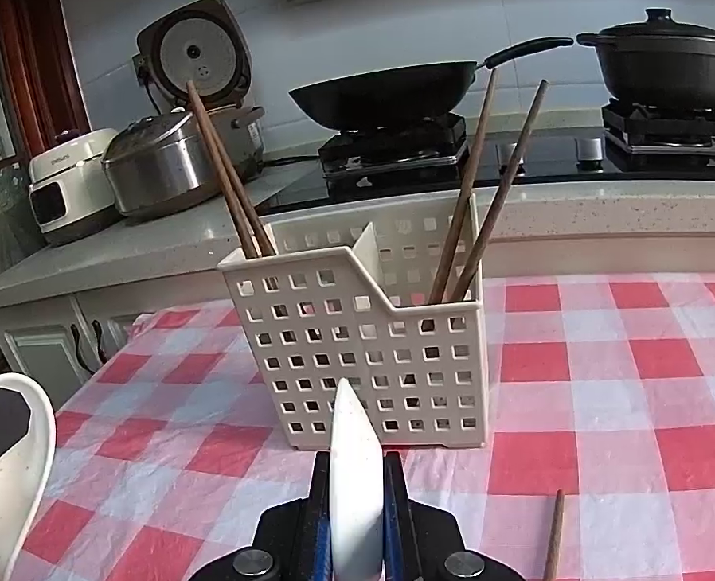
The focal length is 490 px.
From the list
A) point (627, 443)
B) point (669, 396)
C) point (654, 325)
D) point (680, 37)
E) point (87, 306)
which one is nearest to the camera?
point (627, 443)

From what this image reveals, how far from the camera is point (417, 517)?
0.308 feet

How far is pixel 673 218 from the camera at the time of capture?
16.82 inches

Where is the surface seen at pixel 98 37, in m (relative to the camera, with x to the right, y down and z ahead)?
(-0.736, -0.756, 1.145)

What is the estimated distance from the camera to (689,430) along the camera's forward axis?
10.44 inches

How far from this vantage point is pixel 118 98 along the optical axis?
3.992 feet

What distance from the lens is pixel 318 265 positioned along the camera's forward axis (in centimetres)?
27.0

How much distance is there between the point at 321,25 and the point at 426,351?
972mm

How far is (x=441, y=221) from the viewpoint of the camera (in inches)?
12.73

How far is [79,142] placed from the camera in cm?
93.3

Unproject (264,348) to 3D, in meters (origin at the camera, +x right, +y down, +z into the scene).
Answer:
(-0.058, 0.036, 0.304)

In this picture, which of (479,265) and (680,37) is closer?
(479,265)

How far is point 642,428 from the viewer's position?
0.920 feet

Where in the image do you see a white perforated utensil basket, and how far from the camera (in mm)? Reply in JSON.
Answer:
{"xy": [361, 349], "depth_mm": 288}

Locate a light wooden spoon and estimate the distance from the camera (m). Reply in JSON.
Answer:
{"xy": [356, 492], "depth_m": 0.095}

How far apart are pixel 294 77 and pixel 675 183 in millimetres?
875

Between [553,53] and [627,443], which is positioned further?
[553,53]

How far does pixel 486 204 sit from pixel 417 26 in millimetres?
673

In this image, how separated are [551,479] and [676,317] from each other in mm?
239
